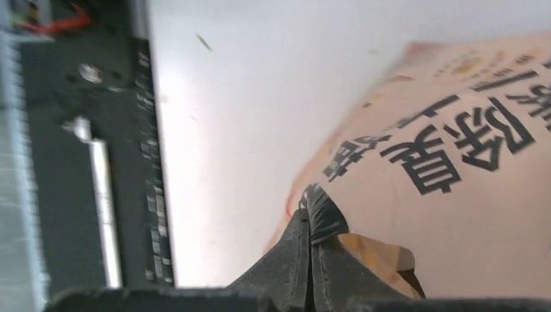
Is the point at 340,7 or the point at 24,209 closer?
the point at 340,7

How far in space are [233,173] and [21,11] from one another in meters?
0.238

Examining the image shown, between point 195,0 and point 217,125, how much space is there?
115 mm

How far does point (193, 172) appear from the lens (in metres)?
0.364

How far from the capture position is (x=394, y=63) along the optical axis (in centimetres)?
34.3

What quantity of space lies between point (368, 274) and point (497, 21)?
0.345 m

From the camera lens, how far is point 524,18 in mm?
329

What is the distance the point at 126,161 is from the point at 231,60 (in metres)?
0.136

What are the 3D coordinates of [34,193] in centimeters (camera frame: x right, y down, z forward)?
(-22.5, 3.6, 37.4)

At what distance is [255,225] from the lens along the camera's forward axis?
360mm

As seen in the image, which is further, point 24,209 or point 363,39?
point 24,209

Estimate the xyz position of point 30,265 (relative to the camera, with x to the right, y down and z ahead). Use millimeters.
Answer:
(-233, 105, 377)

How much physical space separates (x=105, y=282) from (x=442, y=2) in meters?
0.414

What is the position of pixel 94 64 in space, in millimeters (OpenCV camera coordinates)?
(-162, -82, 361)

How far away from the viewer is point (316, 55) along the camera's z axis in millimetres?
349

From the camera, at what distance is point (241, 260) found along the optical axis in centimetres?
36.3

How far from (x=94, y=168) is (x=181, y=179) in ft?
0.267

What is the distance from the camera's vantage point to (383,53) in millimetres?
343

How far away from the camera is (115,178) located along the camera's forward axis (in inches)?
14.53

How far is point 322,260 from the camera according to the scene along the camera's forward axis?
93mm
